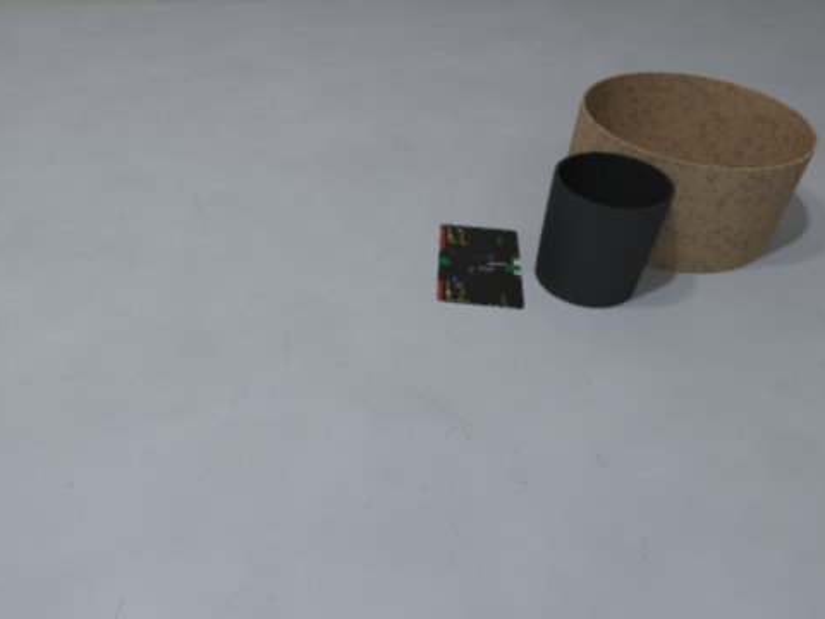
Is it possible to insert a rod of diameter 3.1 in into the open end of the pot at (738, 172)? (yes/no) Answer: Yes.
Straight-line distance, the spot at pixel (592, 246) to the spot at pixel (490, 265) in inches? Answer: 3.0
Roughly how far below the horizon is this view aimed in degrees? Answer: 40
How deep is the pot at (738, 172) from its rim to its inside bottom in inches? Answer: 2.8
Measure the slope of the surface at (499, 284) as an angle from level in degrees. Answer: 0
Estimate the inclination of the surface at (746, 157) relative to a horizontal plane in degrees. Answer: 90
